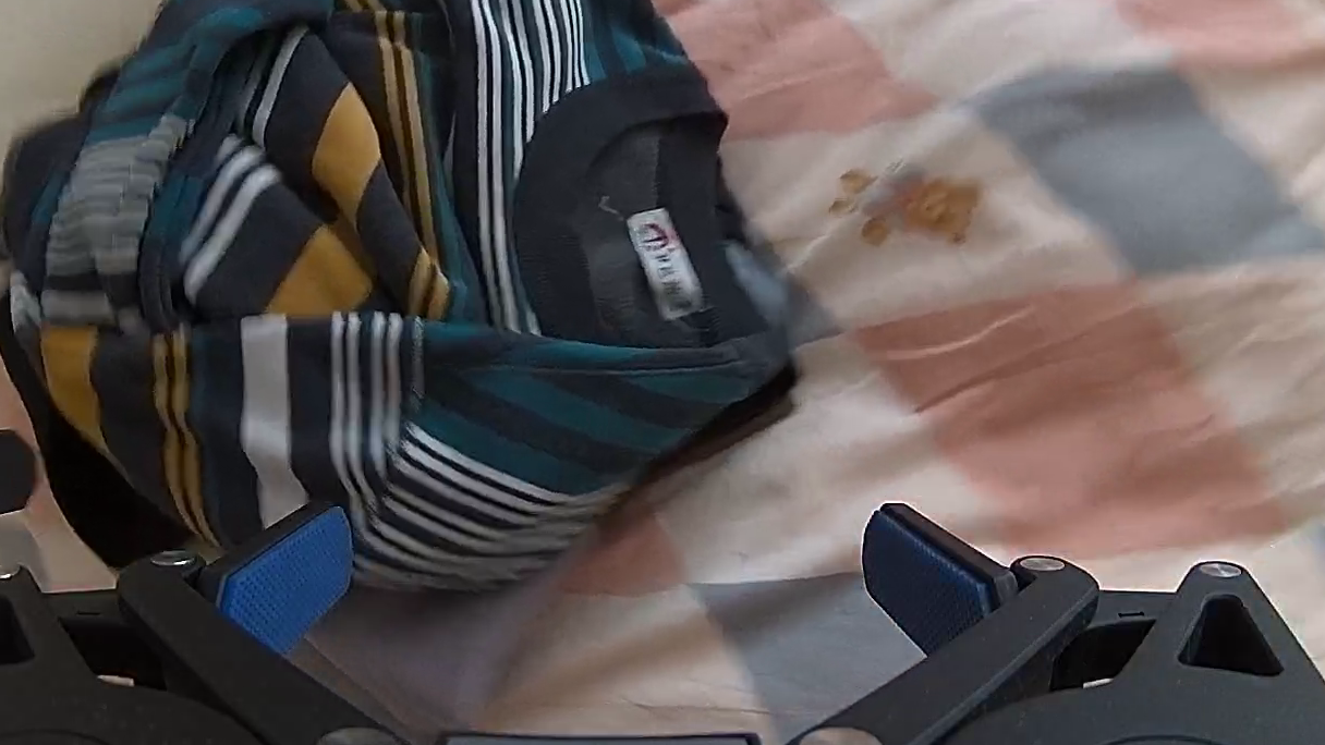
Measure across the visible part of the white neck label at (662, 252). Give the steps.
Real span ~ 5.1 cm
Endpoints: (645, 211), (688, 315)
Apparent span = sqrt((688 - 645)**2 + (315 - 211)**2) = 113 px
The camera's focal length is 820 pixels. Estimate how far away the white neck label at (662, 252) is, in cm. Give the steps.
Depth = focal length * real span / apparent span = 820 * 5.1 / 113 = 37.0 cm
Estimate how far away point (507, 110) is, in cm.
33.8
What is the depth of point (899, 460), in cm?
32.5
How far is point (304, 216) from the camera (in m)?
0.31
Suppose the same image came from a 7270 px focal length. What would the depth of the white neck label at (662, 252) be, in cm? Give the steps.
Depth = focal length * real span / apparent span = 7270 * 5.1 / 113 = 328.1 cm
